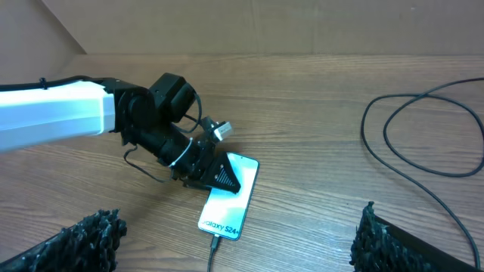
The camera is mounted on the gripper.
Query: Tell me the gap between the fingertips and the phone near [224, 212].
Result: 14.7 in
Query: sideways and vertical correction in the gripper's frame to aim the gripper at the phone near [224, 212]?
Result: 1.2 in left and 9.7 in down
